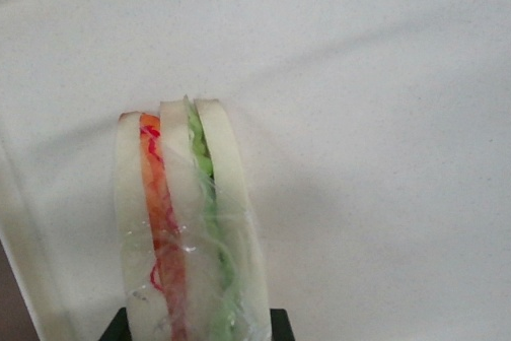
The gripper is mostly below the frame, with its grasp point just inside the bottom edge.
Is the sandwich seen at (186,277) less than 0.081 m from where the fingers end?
Yes

